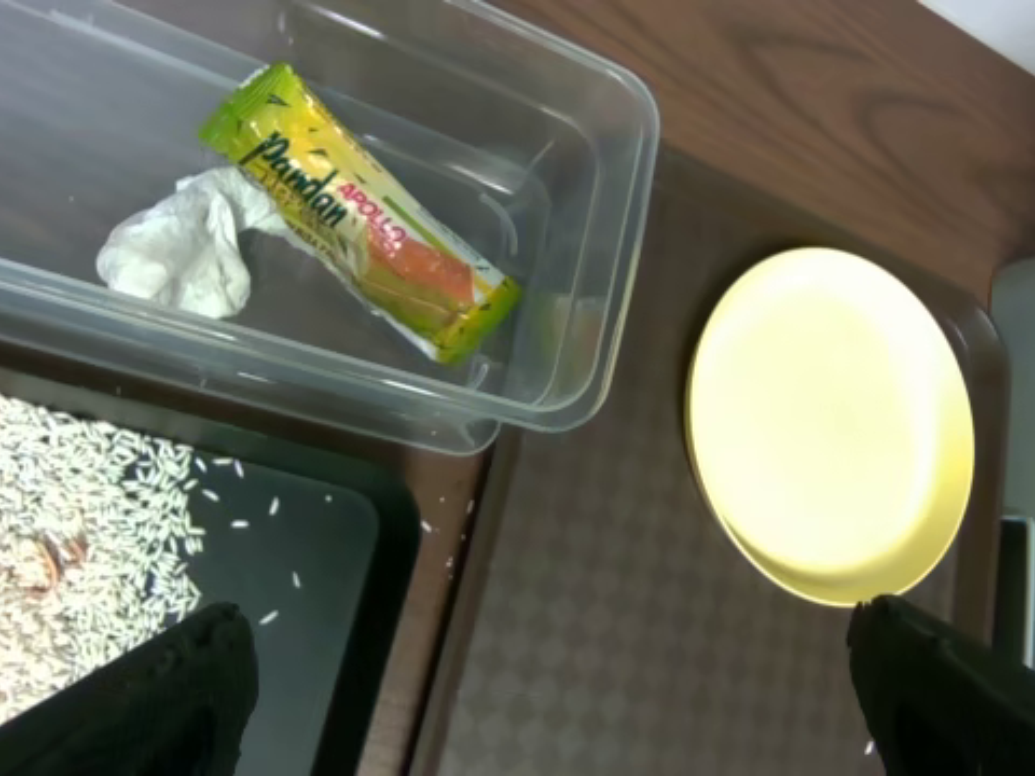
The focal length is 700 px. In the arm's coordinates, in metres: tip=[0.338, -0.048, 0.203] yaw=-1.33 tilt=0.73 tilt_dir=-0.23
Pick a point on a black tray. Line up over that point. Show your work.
Black tray: pixel (339, 537)
Spot straight below the gripper: (352, 555)
Offset right in the picture ~ -0.006 m
Offset up in the picture ~ 0.007 m
Picture right, in the arm's axes = (cos(yaw), sin(yaw)) = (cos(-1.33), sin(-1.33)) = (0.238, -0.971)
Picture up, in the arm's axes = (-sin(yaw), cos(yaw)) = (0.971, 0.238)
Move = offset right * picture right + offset up * picture up = -0.006 * (0.238, -0.971) + 0.007 * (0.971, 0.238) = (0.005, 0.007) m
New position = tip + move = (0.338, -0.048) + (0.005, 0.007) = (0.343, -0.041) m
Length of the move = sqrt(0.005**2 + 0.007**2) = 0.009 m
Lined up before the move (within 0.02 m)? 0.009 < 0.02, so yes
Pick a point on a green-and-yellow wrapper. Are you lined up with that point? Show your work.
Green-and-yellow wrapper: pixel (406, 266)
Spot straight below the gripper: (352, 555)
Offset right in the picture ~ 0.013 m
Offset up in the picture ~ 0.119 m
Picture right, in the arm's axes = (cos(yaw), sin(yaw)) = (cos(-1.33), sin(-1.33)) = (0.238, -0.971)
Picture up, in the arm's axes = (-sin(yaw), cos(yaw)) = (0.971, 0.238)
Move = offset right * picture right + offset up * picture up = 0.013 * (0.238, -0.971) + 0.119 * (0.971, 0.238) = (0.119, 0.016) m
New position = tip + move = (0.338, -0.048) + (0.119, 0.016) = (0.457, -0.032) m
Length of the move = sqrt(0.119**2 + 0.016**2) = 0.120 m
Lined up (within 0.02 m)? 0.120 >= 0.02, so no
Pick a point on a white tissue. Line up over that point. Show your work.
White tissue: pixel (167, 257)
Spot straight below the gripper: (352, 555)
Offset right in the picture ~ -0.074 m
Offset up in the picture ~ 0.104 m
Picture right, in the arm's axes = (cos(yaw), sin(yaw)) = (cos(-1.33), sin(-1.33)) = (0.238, -0.971)
Picture up, in the arm's axes = (-sin(yaw), cos(yaw)) = (0.971, 0.238)
Move = offset right * picture right + offset up * picture up = -0.074 * (0.238, -0.971) + 0.104 * (0.971, 0.238) = (0.083, 0.097) m
New position = tip + move = (0.338, -0.048) + (0.083, 0.097) = (0.421, 0.049) m
Length of the move = sqrt(0.083**2 + 0.097**2) = 0.128 m
Lined up before the move (within 0.02 m)? 0.128 >= 0.02, so no
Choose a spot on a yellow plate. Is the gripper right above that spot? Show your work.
Yellow plate: pixel (829, 399)
Spot straight below the gripper: (352, 555)
Offset right in the picture ~ 0.250 m
Offset up in the picture ~ 0.082 m
Picture right, in the arm's axes = (cos(yaw), sin(yaw)) = (cos(-1.33), sin(-1.33)) = (0.238, -0.971)
Picture up, in the arm's axes = (-sin(yaw), cos(yaw)) = (0.971, 0.238)
Move = offset right * picture right + offset up * picture up = 0.250 * (0.238, -0.971) + 0.082 * (0.971, 0.238) = (0.139, -0.223) m
New position = tip + move = (0.338, -0.048) + (0.139, -0.223) = (0.477, -0.271) m
Length of the move = sqrt(0.139**2 + (-0.223)**2) = 0.263 m
Lined up (within 0.02 m)? 0.263 >= 0.02, so no
